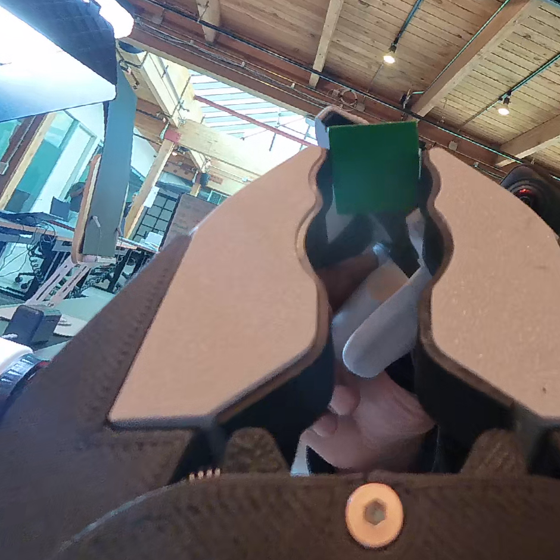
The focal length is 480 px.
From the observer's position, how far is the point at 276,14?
14.743ft

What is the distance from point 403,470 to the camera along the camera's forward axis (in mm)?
256

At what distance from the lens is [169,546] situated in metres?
0.057

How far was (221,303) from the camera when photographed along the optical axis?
3.34 inches

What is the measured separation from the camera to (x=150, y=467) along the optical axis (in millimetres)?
67

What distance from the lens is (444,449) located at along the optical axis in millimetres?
261

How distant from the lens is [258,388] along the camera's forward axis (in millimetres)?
72

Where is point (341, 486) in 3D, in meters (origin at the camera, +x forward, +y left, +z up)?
(0.057, -0.008, -0.022)

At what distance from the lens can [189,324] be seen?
3.25 inches
